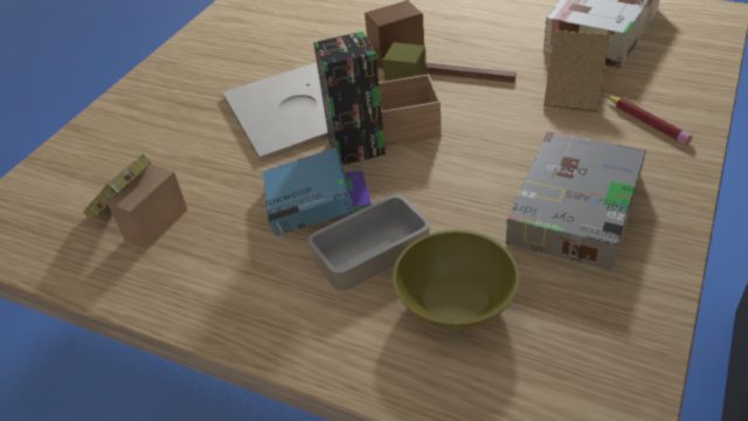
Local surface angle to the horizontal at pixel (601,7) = 0°
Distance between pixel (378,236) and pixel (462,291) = 11 cm
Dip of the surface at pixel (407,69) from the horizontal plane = 89°
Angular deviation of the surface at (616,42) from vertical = 0°
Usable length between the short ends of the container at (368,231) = 10 cm
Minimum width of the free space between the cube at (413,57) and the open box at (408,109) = 4 cm
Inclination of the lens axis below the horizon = 43°
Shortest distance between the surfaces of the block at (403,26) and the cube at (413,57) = 4 cm
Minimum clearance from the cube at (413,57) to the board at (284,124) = 6 cm
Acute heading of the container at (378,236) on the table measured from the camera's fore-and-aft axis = 63°
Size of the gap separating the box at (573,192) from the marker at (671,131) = 7 cm
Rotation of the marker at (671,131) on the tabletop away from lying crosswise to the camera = 55°
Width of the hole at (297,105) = 5 cm
